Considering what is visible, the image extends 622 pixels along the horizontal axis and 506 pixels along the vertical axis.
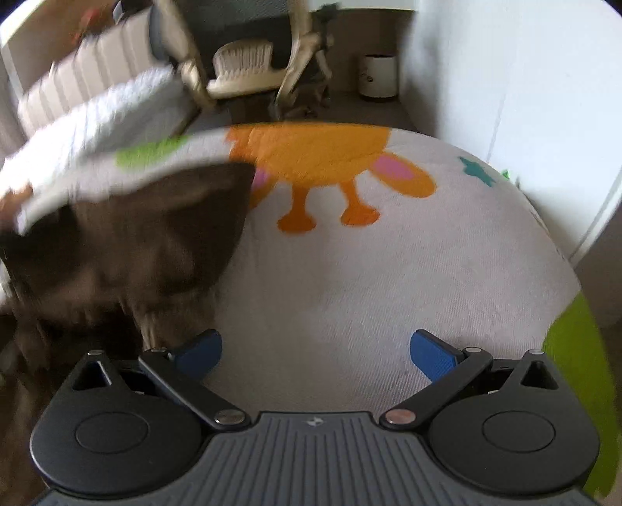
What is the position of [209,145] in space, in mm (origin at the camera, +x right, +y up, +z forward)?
(-126, 144, 306)

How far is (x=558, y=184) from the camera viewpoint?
344 mm

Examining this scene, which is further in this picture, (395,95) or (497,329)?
(395,95)

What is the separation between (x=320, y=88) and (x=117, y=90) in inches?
39.52

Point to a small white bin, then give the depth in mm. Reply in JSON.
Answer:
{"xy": [379, 77], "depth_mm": 1294}

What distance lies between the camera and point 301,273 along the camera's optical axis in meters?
0.186

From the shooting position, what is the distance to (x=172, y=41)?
2.113 feet

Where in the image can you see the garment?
(128, 249)

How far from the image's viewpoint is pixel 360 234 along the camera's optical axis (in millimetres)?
204

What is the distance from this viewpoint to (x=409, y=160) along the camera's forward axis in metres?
0.258

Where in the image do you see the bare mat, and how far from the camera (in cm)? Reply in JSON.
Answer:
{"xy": [369, 273], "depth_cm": 18.2}

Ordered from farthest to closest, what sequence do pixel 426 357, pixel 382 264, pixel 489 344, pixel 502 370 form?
pixel 382 264 > pixel 489 344 > pixel 426 357 > pixel 502 370

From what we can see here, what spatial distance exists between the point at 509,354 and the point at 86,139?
0.917m

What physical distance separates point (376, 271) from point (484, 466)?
15.0cm

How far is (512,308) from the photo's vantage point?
152mm

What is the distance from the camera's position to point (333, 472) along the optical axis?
0.138ft

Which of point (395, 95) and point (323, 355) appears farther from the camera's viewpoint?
point (395, 95)

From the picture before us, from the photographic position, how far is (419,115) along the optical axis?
1.069 meters

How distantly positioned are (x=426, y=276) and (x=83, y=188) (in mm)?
422

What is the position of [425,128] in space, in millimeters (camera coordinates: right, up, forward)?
(449, 564, 1022)
